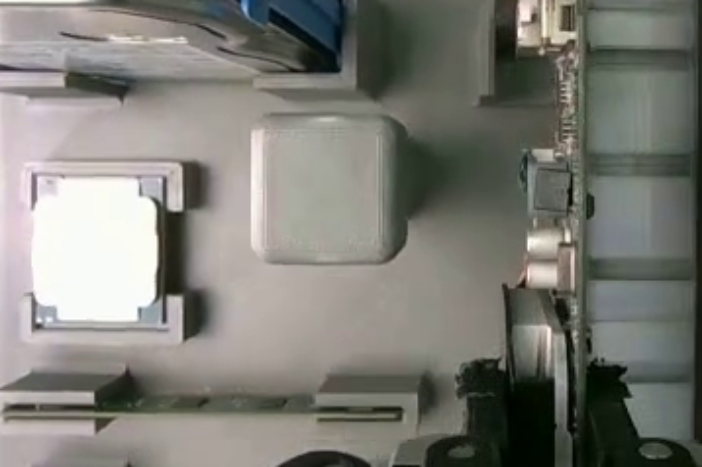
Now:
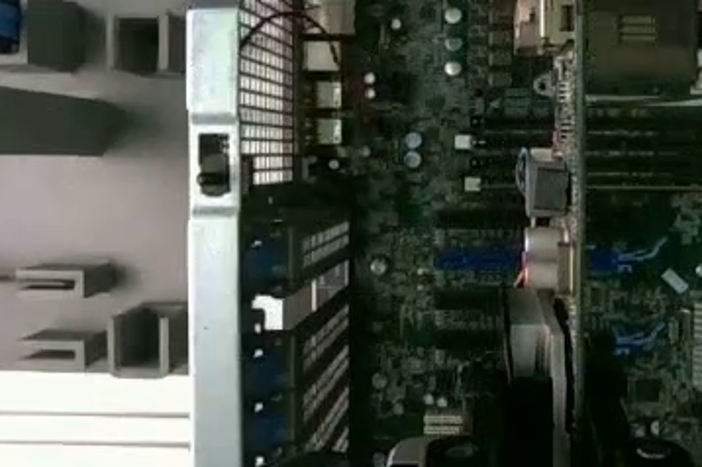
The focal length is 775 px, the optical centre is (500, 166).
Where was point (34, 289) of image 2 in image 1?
[342, 421]
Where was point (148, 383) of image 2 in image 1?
out of view
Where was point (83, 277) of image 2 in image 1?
[416, 403]
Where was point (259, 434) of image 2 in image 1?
out of view
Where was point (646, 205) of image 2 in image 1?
out of view
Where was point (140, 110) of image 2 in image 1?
[469, 155]
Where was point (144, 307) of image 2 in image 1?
hidden
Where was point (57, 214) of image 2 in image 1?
[347, 305]
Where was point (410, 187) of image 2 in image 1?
out of view
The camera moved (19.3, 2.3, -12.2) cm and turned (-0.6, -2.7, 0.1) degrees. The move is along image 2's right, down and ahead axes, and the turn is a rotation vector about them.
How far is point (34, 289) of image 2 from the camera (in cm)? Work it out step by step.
Same point in image 1: (342, 421)
Lens distortion: small
Without the rotation = (342, 421) rotated by (0.6, 2.7, -0.1) degrees = (381, 410)
Shift in x = 381 - 34 = 347 px
Pixels from centre = 381 - 500 = -119 px
Depth = (focal length * move right - pixels from centre * move ahead) / shift = (775 * 19.3 - (-119) * (-12.2)) / 347 = (14957.5 - 1451.8) / 347 = 13505.7 / 347 = 38.9 cm
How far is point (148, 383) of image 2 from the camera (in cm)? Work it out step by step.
Same point in image 1: out of view, so can't triangulate
Depth ≈ 41.5 cm
